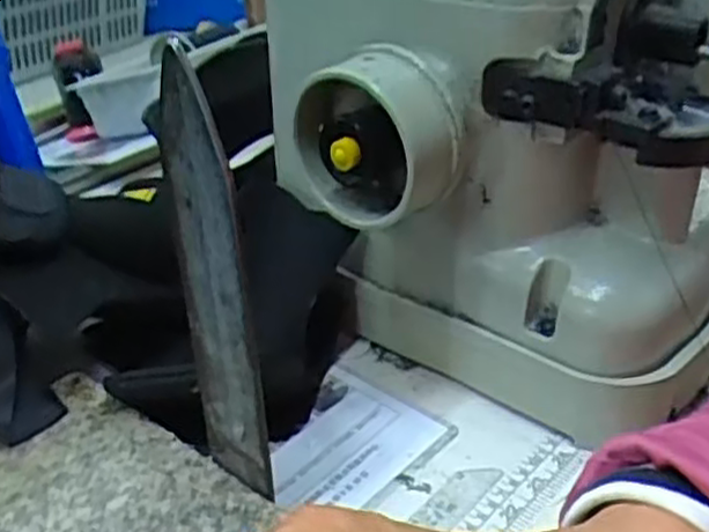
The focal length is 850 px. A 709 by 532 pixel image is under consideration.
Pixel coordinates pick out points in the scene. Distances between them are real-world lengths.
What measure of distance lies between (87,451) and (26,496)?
1.48 inches

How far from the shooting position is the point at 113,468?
0.42 metres

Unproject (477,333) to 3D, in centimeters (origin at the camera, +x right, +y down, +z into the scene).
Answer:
(7.1, 3.9, 49.1)

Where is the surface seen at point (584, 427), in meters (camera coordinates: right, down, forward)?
(0.126, 0.088, 0.466)

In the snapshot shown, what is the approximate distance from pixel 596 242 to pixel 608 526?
0.911 feet

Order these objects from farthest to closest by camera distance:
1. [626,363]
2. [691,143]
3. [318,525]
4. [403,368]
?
[403,368]
[626,363]
[691,143]
[318,525]

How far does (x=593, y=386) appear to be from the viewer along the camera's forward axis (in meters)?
0.45

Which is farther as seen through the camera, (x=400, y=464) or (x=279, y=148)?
(x=279, y=148)

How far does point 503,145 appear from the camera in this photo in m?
0.44

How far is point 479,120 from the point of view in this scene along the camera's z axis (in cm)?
43.4

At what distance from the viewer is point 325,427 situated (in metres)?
0.49

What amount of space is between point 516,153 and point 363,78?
3.95 inches

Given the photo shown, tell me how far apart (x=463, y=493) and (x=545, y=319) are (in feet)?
0.34

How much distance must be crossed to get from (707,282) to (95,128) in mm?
624

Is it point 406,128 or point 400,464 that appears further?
point 400,464

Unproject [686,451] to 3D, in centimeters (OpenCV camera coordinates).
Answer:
(8.4, 4.7, 21.7)

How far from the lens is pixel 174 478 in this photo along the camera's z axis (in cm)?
41.5

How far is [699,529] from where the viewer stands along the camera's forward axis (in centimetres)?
20.4

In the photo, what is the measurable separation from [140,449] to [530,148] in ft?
0.83

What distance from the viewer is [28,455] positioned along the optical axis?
0.43 meters

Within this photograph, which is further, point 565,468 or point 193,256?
point 565,468

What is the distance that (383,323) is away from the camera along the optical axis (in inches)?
21.14

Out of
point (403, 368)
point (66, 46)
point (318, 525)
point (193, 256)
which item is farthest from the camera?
point (66, 46)
